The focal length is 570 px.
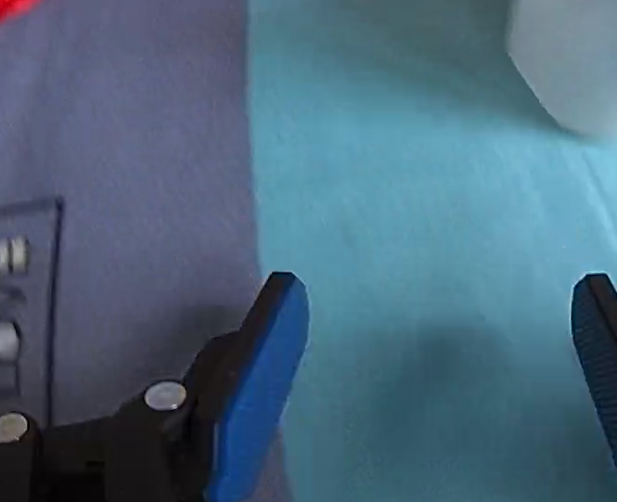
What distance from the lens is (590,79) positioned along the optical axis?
14.4 centimetres

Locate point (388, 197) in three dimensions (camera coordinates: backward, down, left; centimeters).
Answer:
(-16.1, -1.5, -2.3)

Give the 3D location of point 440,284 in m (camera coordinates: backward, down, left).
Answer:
(-0.148, 0.009, -0.034)

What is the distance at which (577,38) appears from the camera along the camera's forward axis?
13.8cm

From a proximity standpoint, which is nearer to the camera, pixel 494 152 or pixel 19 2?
pixel 494 152

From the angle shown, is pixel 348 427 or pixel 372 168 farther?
pixel 372 168

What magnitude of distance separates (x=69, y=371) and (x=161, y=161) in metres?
0.070

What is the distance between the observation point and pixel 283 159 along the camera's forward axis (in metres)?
0.170

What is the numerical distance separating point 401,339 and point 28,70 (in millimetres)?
170

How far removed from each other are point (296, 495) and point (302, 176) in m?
0.089

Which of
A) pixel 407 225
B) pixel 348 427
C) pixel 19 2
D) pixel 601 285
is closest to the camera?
pixel 601 285

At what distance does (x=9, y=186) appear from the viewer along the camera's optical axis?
0.174 metres

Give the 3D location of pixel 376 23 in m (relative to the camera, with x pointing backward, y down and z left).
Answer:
(-0.192, -0.081, -0.023)

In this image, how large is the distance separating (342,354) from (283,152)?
6.4 centimetres

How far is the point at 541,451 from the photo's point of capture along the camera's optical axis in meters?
0.125

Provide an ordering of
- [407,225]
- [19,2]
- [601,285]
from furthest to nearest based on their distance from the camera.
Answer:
[19,2] → [407,225] → [601,285]

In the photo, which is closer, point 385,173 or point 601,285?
point 601,285

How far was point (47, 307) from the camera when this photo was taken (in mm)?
154

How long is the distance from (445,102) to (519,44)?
32mm

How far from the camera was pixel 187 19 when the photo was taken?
20.0 centimetres

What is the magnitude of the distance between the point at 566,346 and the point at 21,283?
0.155m

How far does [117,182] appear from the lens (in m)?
0.171

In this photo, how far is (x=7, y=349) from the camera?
14.9cm
